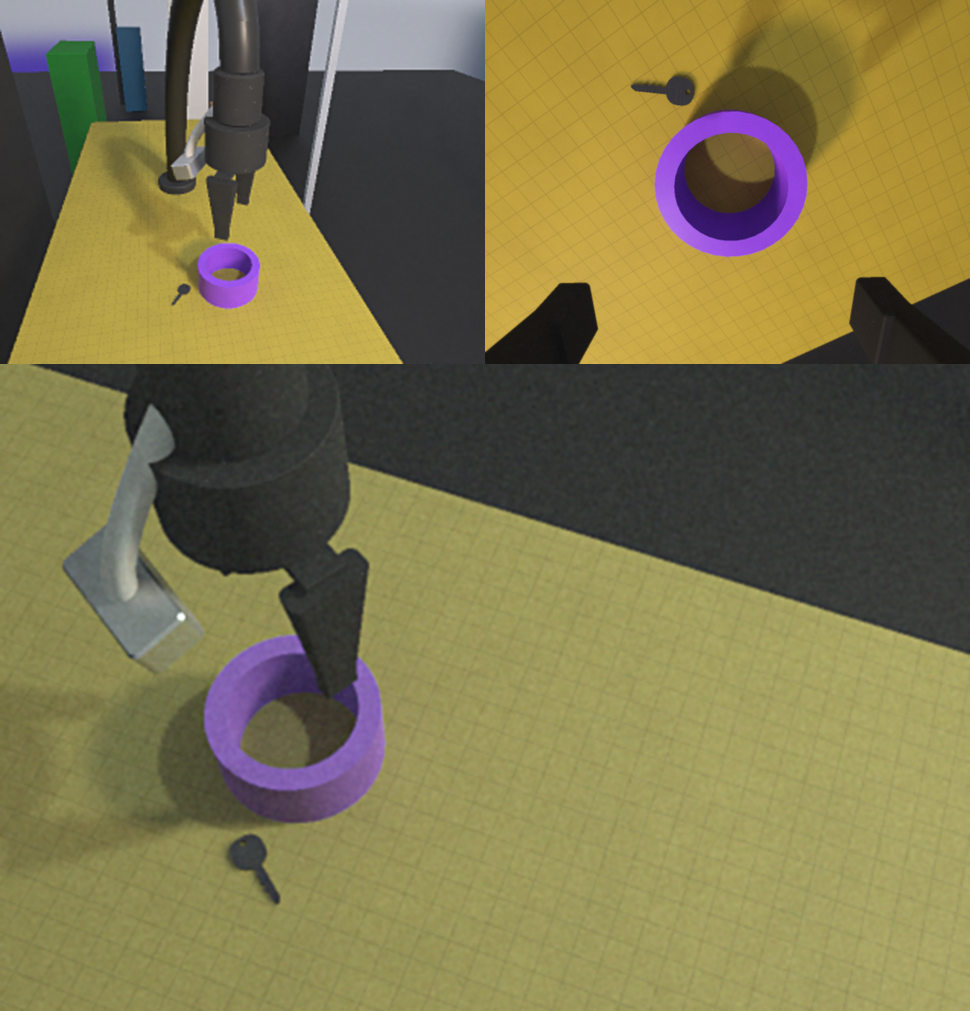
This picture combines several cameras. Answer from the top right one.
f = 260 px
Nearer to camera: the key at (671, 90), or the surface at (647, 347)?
Looking at the key at (671, 90) and the surface at (647, 347), what sits nearer the lens is the key at (671, 90).
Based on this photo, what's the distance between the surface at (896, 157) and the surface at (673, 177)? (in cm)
The straight-line distance between the surface at (896, 157) and the surface at (673, 177) is 18.4cm.
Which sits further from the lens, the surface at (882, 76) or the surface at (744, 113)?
Of the surface at (744, 113) and the surface at (882, 76), the camera is farther from the surface at (882, 76).
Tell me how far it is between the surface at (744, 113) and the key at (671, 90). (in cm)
The estimated distance from the key at (671, 90) to the surface at (744, 113) is 7.1cm.
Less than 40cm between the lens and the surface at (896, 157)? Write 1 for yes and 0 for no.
1
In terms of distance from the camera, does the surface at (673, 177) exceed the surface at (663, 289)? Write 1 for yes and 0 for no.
0
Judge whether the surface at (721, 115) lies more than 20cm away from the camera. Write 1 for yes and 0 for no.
0
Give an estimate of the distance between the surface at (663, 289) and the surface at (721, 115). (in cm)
In the real scene, the surface at (663, 289) and the surface at (721, 115) are separated by 18.2cm, point to point.
